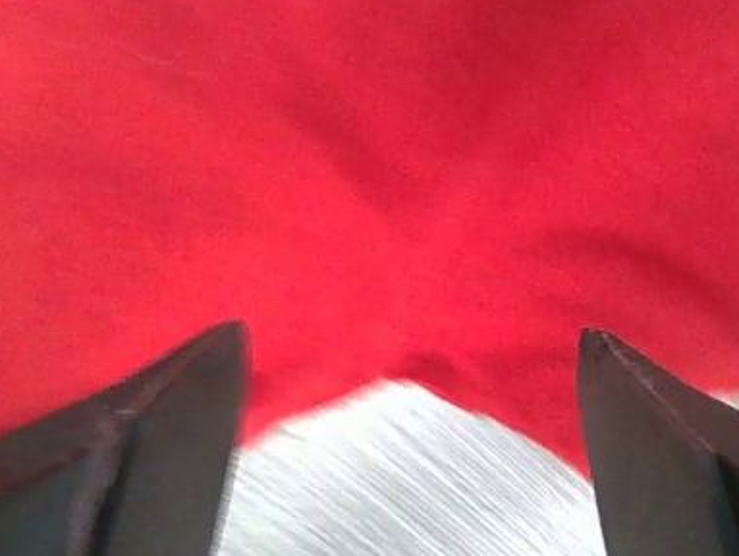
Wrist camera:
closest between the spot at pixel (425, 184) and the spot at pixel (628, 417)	the spot at pixel (628, 417)
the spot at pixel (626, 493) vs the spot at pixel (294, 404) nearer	the spot at pixel (626, 493)
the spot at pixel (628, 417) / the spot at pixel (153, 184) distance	20.0 cm
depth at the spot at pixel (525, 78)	24.4 cm
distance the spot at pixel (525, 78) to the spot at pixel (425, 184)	4.9 cm
